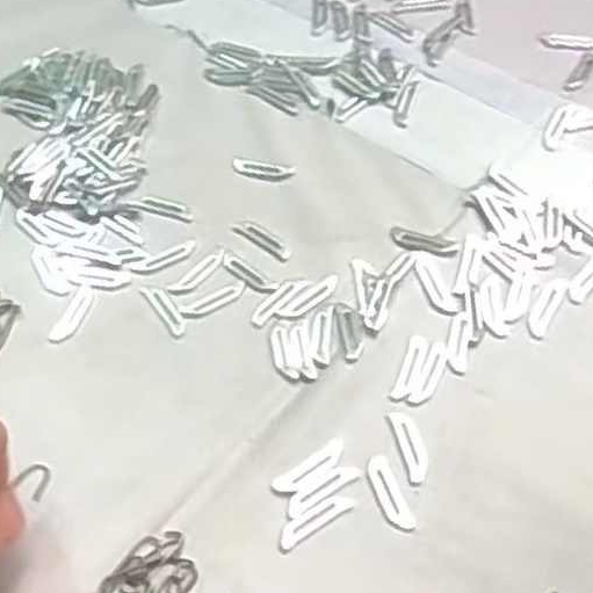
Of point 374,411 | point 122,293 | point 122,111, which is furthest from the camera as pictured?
point 122,111

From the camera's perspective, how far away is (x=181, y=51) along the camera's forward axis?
64.3cm

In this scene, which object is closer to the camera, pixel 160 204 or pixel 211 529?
pixel 211 529

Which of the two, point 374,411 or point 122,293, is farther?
point 122,293

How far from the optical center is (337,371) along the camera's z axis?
485 mm

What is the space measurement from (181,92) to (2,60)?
13.9 cm

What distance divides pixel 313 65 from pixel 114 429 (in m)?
0.301

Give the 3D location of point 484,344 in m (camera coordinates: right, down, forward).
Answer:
(0.103, 0.026, 0.492)

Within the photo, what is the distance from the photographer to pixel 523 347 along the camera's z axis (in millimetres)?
490

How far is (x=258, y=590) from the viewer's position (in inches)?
16.49

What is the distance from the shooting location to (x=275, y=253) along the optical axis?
0.536m

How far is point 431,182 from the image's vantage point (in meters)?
0.564

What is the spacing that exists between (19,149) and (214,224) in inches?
5.85

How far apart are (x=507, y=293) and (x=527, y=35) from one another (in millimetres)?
225

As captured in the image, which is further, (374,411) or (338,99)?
(338,99)

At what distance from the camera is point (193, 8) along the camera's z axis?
673mm

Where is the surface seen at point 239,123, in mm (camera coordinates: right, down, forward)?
(-38, -115, 599)

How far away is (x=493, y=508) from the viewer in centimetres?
43.8

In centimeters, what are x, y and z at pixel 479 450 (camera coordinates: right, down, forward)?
(9.4, 7.9, 45.6)

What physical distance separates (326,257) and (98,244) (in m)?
0.140

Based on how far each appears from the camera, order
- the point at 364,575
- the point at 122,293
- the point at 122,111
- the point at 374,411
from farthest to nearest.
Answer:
the point at 122,111, the point at 122,293, the point at 374,411, the point at 364,575

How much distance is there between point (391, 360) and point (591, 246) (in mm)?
144

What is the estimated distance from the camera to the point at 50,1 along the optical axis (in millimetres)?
687
